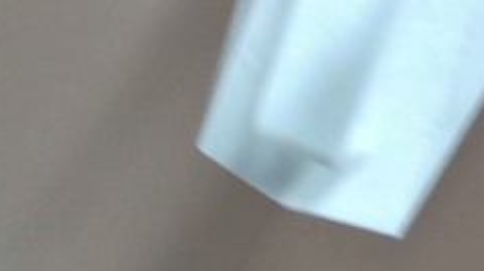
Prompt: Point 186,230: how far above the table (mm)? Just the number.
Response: 0

